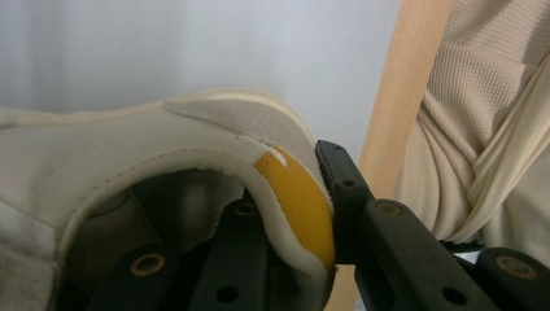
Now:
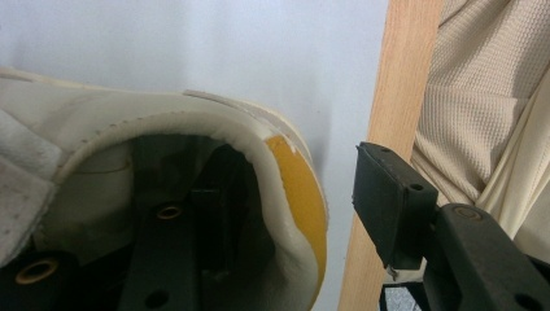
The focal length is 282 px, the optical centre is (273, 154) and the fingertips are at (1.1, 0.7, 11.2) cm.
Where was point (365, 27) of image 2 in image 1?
out of view
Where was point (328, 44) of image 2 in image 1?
out of view
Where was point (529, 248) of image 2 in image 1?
[517, 211]
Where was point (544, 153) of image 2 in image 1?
[544, 119]
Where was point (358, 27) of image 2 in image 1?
out of view
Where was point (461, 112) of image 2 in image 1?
[472, 73]
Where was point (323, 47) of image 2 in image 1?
out of view
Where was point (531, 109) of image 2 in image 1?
[538, 76]
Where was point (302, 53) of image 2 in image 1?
out of view
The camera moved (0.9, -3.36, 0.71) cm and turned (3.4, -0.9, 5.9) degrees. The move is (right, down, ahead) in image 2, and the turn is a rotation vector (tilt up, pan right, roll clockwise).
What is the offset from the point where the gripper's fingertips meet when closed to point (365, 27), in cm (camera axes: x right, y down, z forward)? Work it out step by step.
In image 1: out of view, so can't triangulate
Depth by eye ≈ 13.0 cm
Right of the camera = (x − centre x) × depth ÷ focal length = (365 − 273) × 13.0 ÷ 282 = 4.2 cm
Down from the camera = (y − centre y) × depth ÷ focal length = (27 − 154) × 13.0 ÷ 282 = -5.9 cm
Offset = (right, down, depth) − fingertips = (4.2, -5.9, 13.0) − (1.1, 0.7, 11.2) = (3.1, -6.6, 1.8) cm
Would closing now pinch that exact spot? no
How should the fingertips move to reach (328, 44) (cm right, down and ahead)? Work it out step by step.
In image 1: out of view, so can't triangulate
Depth by eye ≈ 12.7 cm
Right of the camera = (x − centre x) × depth ÷ focal length = (328 − 273) × 12.7 ÷ 282 = 2.5 cm
Down from the camera = (y − centre y) × depth ÷ focal length = (44 − 154) × 12.7 ÷ 282 = -5.0 cm
Offset = (right, down, depth) − fingertips = (2.5, -5.0, 12.7) − (1.1, 0.7, 11.2) = (1.4, -5.7, 1.5) cm
Would closing now pinch that exact spot? no
